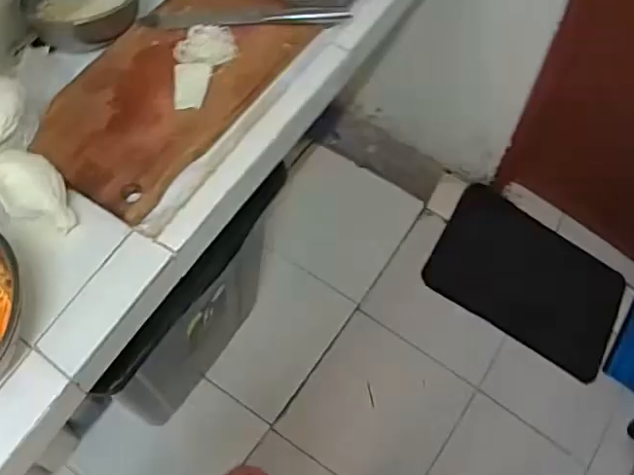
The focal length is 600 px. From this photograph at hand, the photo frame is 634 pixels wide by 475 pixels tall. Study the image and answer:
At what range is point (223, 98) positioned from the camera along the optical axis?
2.442 feet

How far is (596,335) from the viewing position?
165.4cm

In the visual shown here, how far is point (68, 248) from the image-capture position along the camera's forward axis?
2.087 ft

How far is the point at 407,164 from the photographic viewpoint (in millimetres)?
1850

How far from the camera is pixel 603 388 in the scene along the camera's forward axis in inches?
61.27

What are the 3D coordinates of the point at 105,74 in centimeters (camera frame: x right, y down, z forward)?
(-27.3, -22.7, 74.7)

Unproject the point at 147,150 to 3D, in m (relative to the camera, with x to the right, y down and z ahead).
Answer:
(-0.198, -0.106, 0.688)

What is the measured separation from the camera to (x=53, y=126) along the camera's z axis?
0.69 m

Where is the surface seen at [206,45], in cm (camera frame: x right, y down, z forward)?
(-13.5, -25.6, 75.2)

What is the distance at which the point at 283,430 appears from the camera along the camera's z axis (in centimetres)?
141.6

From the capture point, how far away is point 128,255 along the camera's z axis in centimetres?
64.6

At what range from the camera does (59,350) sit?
584mm
